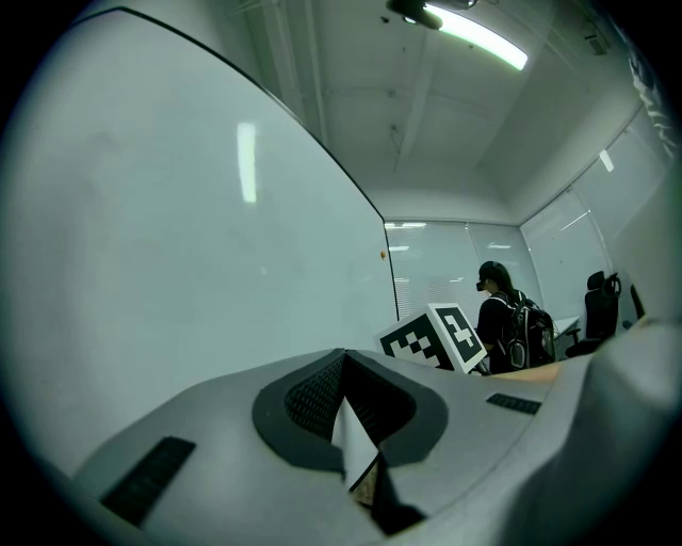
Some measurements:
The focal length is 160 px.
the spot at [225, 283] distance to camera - 15.2 cm
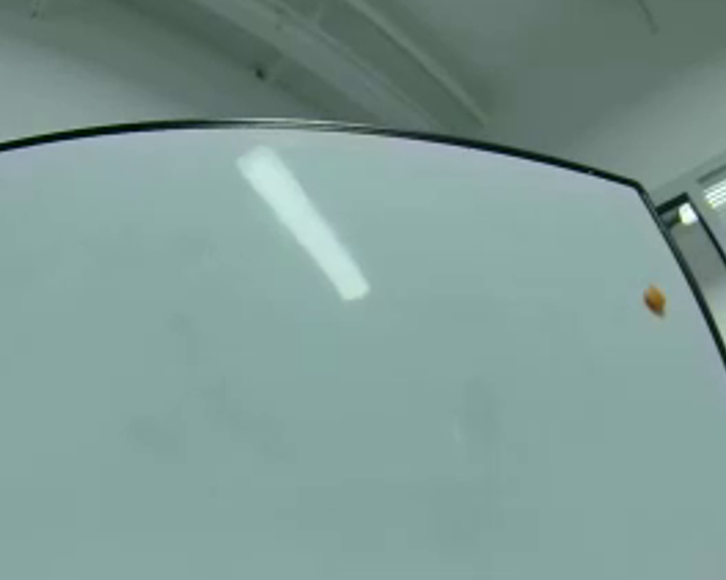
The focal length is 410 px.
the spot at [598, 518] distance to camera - 27.2 cm
